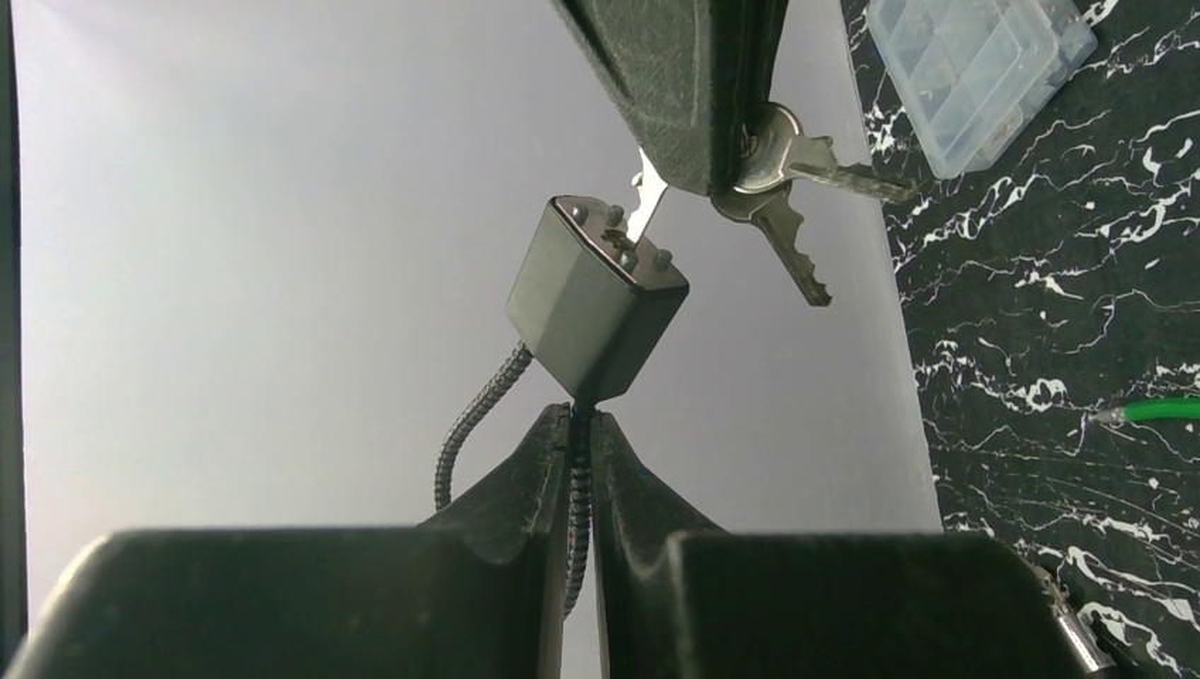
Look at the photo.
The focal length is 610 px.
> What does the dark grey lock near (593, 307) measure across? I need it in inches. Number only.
1.3
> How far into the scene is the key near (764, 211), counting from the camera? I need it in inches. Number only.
4.1
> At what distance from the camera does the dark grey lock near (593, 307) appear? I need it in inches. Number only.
4.7
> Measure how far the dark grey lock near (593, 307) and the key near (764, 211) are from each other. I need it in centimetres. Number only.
3.6
